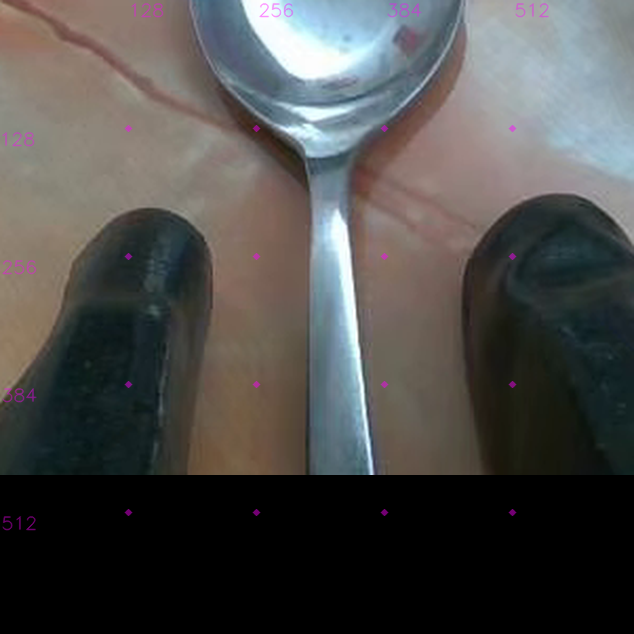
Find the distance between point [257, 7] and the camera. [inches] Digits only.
4.4
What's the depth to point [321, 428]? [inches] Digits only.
3.5
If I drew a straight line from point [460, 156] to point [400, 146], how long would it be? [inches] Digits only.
0.3
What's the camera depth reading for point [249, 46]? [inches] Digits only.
4.4
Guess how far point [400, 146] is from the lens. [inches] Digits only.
4.2
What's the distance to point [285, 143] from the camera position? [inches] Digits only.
4.3
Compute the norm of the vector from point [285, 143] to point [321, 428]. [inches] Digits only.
1.5
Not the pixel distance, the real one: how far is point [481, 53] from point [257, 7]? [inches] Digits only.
1.2
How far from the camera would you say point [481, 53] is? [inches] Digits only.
4.4
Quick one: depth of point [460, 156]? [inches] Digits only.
4.2
